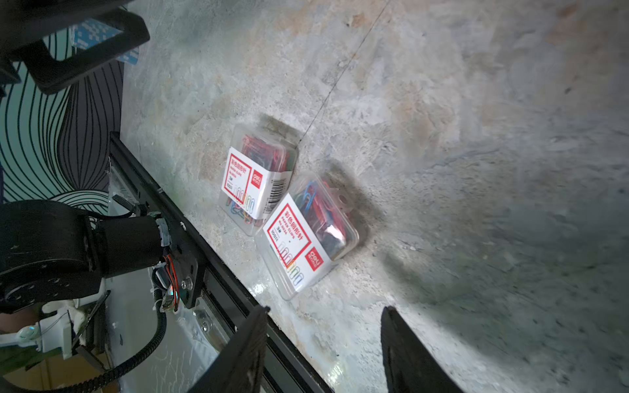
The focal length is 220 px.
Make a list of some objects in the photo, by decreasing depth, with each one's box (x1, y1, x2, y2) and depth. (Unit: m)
clear plastic paperclip box: [219, 124, 297, 236], 0.159 m
clear plastic paperclip box: [255, 171, 359, 300], 0.135 m

